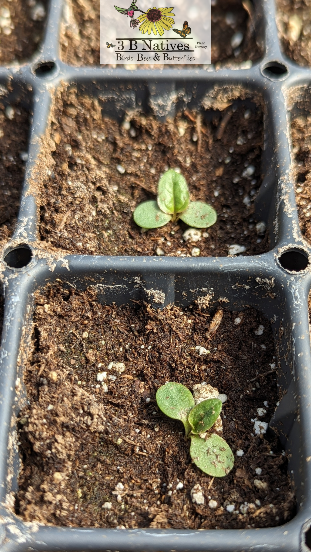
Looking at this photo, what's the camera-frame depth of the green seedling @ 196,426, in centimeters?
11.0
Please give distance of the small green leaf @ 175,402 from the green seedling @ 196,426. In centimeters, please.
0.6
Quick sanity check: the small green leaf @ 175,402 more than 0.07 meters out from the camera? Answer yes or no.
yes
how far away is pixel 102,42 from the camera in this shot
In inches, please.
6.4
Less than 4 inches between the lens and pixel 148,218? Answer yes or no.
no
